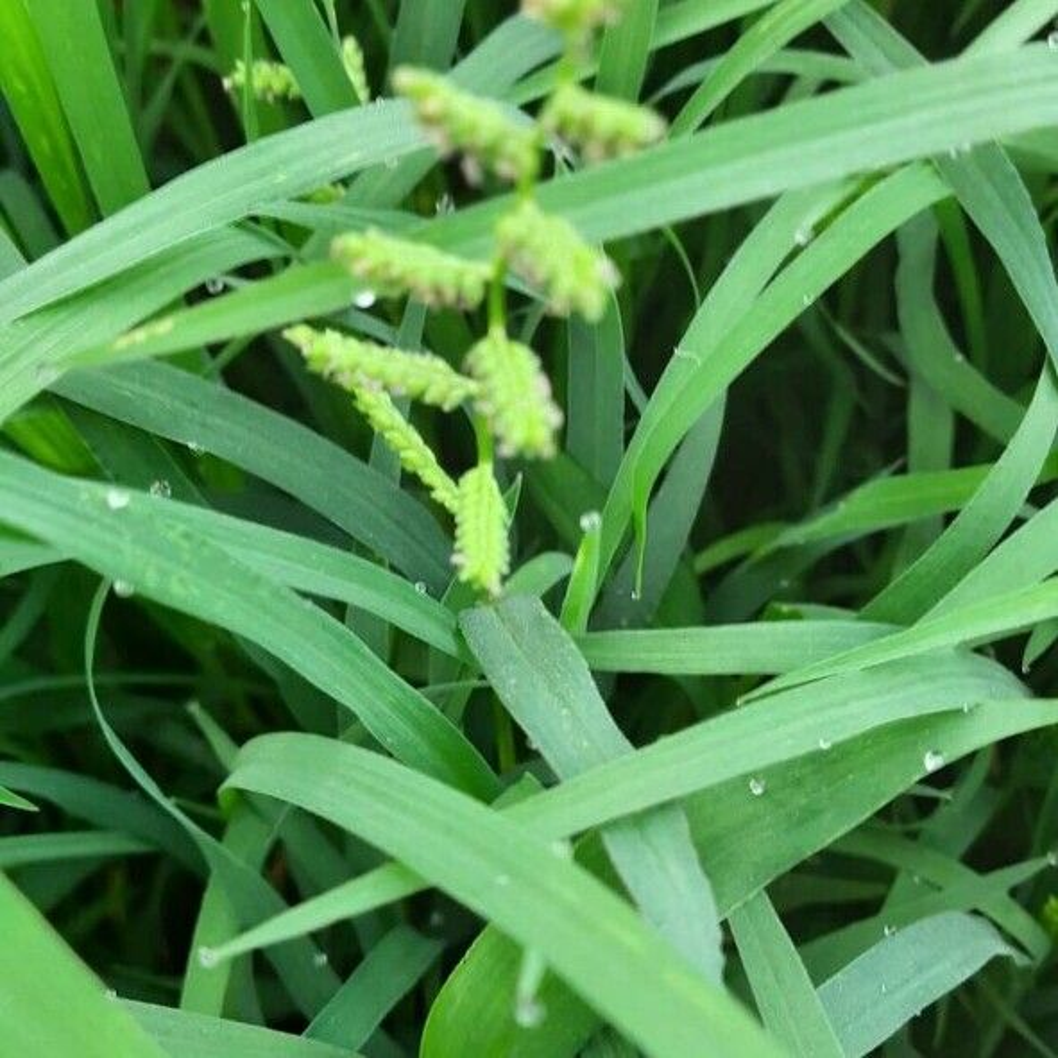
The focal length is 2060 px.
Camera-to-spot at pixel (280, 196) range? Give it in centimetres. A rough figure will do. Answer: 22 centimeters.
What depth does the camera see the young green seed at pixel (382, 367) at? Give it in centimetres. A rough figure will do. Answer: 18 centimeters.
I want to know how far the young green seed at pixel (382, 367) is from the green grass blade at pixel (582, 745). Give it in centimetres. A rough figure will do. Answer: 5 centimeters.
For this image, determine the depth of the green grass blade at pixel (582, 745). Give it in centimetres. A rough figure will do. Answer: 21 centimeters.
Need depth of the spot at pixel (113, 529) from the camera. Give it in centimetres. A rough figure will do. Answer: 19 centimeters.
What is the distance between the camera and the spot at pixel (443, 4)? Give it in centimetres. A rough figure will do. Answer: 26 centimeters.
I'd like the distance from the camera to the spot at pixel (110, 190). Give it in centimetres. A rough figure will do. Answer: 25 centimeters.
